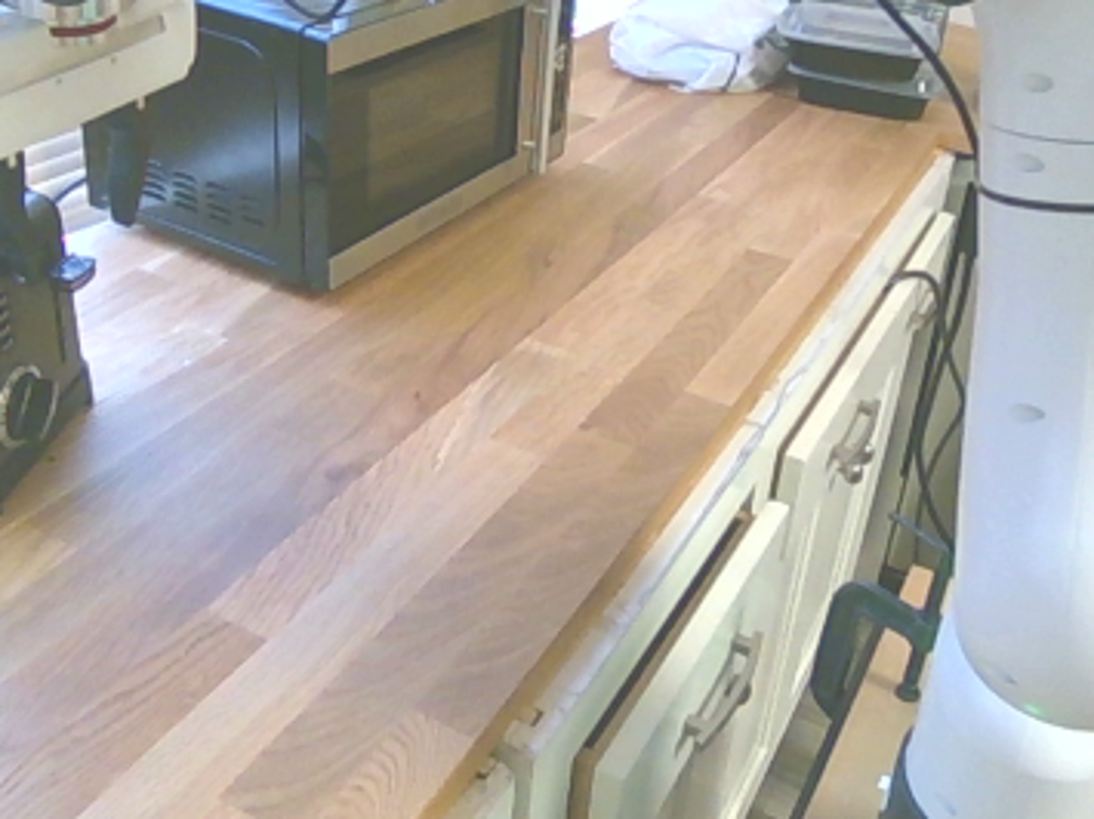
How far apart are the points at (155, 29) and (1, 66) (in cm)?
12.3
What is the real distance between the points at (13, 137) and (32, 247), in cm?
8.6
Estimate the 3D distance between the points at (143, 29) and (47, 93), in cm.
8.5
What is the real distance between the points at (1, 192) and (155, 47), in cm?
13.5
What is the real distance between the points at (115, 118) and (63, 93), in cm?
7.6
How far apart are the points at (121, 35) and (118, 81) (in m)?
0.029
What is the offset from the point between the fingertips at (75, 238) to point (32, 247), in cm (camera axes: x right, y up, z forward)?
-0.4, -0.6, -5.0
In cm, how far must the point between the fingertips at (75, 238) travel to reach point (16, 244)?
5.6
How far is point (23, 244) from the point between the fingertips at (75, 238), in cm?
5.8
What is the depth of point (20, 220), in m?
0.744
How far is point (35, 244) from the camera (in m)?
0.763
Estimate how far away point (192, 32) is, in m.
0.816
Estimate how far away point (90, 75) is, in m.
0.747
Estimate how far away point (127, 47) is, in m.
0.769
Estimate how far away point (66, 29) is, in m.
0.707
